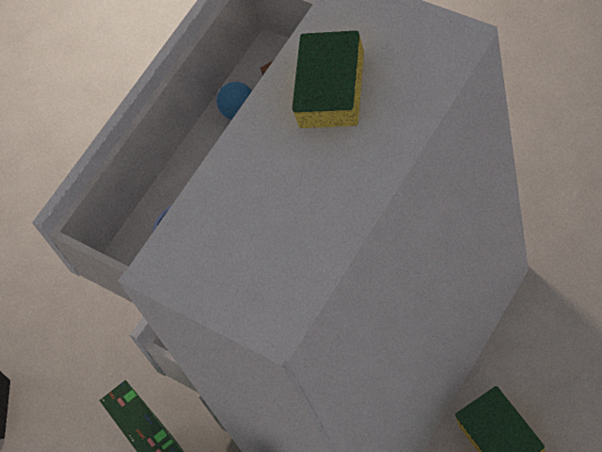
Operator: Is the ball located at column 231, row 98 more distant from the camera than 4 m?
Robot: No
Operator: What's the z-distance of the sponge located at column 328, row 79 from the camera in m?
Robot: The sponge located at column 328, row 79 sits about 1.27 m away.
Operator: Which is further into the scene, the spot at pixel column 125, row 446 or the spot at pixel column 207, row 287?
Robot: Probably the spot at pixel column 125, row 446.
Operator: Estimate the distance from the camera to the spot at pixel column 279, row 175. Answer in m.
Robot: Depth: 1.27 m.
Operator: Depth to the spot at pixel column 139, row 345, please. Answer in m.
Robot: The spot at pixel column 139, row 345 sits about 1.54 m away.
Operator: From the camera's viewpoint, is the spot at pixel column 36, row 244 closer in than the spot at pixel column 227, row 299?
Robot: No
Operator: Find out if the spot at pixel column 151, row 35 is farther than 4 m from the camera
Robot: No
